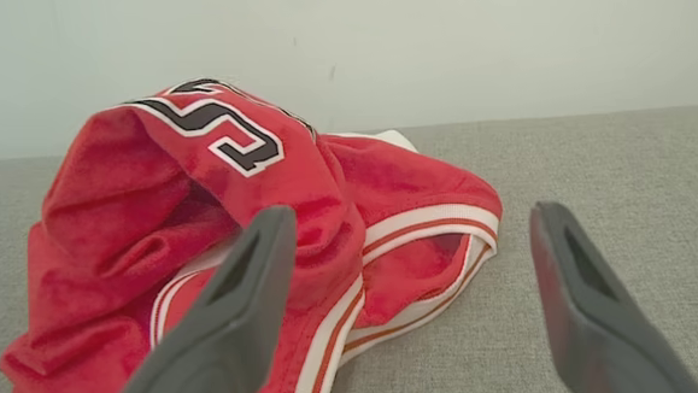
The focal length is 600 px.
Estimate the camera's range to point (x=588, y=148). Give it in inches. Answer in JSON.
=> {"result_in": 15.6}
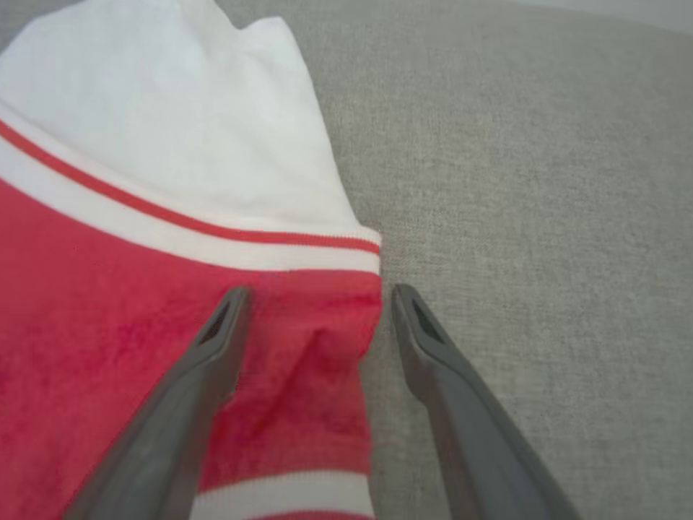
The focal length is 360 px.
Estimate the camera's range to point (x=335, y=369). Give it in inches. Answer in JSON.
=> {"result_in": 4.0}
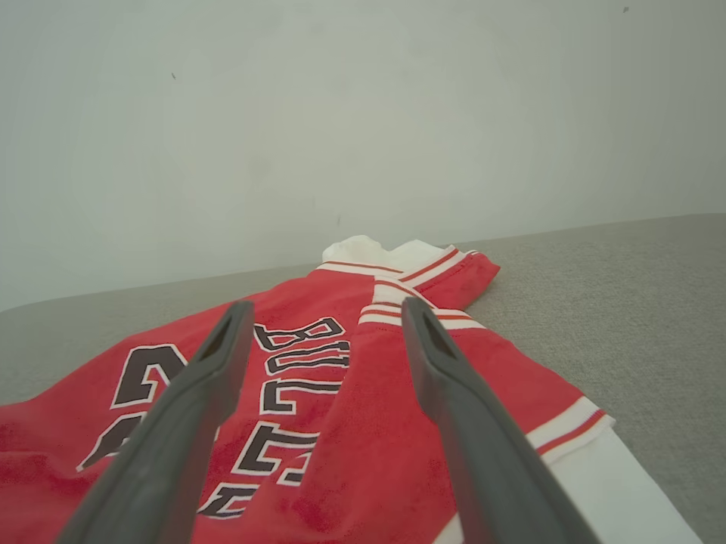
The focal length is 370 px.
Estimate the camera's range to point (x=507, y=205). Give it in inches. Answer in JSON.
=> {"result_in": 21.8}
